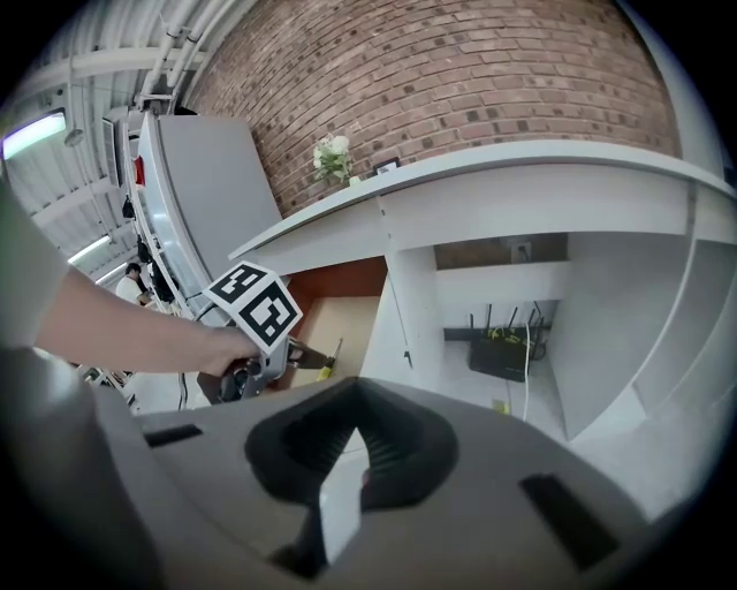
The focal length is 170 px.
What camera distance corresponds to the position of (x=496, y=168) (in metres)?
0.131

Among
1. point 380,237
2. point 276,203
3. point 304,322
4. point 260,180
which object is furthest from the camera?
point 276,203

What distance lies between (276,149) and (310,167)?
0.253m

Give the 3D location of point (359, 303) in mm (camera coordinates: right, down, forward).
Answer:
(-8, 25, 397)

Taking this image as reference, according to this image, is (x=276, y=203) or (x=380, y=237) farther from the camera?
(x=276, y=203)

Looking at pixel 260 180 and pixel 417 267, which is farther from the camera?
pixel 260 180

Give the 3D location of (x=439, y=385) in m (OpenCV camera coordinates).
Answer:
(0.314, 0.383, 0.633)

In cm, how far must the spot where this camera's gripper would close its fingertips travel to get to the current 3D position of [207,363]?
16.4

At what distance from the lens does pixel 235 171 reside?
594mm

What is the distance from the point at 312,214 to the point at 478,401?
760mm

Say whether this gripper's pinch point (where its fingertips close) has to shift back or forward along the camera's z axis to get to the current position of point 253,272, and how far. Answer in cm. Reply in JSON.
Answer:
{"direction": "forward", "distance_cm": 6.7}

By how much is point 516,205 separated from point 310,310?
1.562 ft

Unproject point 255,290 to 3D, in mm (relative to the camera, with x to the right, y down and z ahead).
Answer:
(-106, -2, 155)

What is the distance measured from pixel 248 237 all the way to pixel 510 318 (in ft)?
3.976

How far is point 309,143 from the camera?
0.640 meters

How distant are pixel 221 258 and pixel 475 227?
2.633 ft

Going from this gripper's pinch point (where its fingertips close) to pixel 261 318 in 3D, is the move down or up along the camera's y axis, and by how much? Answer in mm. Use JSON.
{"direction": "up", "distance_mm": 27}

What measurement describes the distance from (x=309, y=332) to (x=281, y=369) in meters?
0.240

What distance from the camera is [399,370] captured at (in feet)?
0.891

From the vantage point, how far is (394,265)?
9.30 inches

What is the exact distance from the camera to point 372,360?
0.673 ft

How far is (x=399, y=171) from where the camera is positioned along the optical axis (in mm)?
124

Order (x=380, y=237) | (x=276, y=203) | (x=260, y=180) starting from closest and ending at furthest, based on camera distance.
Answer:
(x=380, y=237)
(x=260, y=180)
(x=276, y=203)

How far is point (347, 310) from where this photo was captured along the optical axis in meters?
0.403

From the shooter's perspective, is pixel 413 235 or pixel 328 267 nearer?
pixel 413 235

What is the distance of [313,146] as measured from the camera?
64.3 centimetres

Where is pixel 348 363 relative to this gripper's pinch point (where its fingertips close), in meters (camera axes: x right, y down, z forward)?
(-0.022, 0.084, 0.215)
